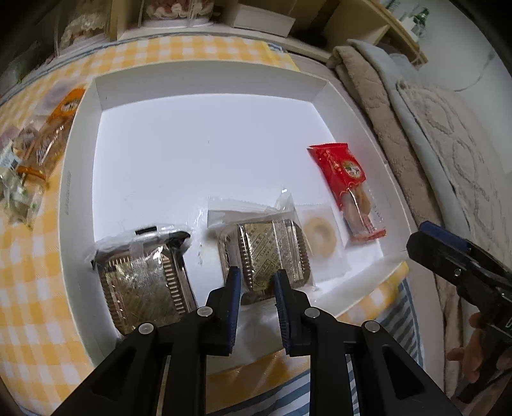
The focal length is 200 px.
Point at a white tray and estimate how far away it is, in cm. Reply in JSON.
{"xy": [162, 138], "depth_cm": 16.4}
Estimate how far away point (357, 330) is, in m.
0.07
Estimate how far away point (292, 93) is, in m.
0.24
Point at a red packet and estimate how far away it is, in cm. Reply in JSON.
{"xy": [344, 173], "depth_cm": 19.4}
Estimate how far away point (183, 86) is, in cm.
17.6
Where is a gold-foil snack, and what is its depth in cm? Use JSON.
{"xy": [264, 247], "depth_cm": 13.0}
